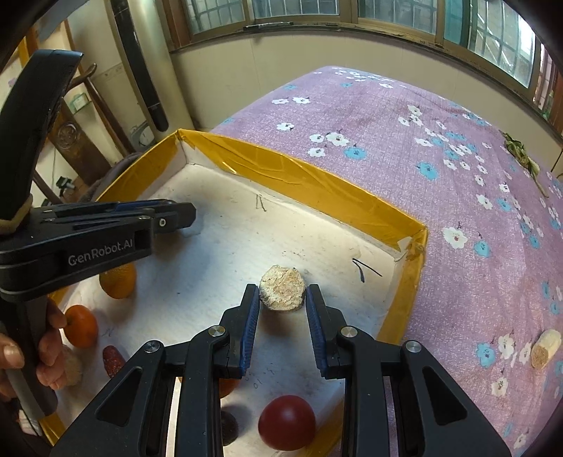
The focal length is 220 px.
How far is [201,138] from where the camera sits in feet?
0.559

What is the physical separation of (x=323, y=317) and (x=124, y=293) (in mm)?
138

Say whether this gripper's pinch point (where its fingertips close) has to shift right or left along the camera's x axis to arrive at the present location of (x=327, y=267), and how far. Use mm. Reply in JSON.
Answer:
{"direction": "right", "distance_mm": 31}

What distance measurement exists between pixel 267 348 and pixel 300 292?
0.040m

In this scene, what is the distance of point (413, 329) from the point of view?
11.2 centimetres

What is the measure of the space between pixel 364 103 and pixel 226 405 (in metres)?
0.382

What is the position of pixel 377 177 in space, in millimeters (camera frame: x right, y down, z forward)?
(93, -54, 186)

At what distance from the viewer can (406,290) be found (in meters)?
0.096

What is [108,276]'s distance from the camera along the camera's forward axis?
0.379ft

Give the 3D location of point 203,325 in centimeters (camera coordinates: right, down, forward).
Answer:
(-4.9, 5.8, 12.4)

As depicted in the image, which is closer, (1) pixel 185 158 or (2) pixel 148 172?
(2) pixel 148 172

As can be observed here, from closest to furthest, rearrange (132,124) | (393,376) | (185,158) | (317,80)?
(393,376)
(185,158)
(317,80)
(132,124)

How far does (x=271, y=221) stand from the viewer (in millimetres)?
162

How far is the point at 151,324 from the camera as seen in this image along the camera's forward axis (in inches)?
4.87

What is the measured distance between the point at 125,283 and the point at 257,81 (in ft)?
4.766

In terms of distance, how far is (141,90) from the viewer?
3.466 feet

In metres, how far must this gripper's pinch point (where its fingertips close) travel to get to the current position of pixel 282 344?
0.031

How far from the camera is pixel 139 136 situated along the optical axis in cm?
144.6

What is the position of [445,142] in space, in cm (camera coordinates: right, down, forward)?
(23.5, -13.1, 21.9)

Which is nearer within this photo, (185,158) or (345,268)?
(345,268)

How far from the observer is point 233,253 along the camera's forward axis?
0.493 ft

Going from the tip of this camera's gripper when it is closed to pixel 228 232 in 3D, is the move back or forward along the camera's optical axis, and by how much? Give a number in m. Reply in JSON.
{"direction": "forward", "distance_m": 0.031}

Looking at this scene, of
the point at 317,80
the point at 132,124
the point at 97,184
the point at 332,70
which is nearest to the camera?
the point at 317,80

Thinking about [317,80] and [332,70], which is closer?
[317,80]

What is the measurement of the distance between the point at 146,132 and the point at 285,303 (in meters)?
2.000

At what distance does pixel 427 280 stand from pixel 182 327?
173 mm

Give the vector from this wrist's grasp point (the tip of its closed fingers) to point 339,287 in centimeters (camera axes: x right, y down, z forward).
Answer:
(3.7, -0.3, 0.4)
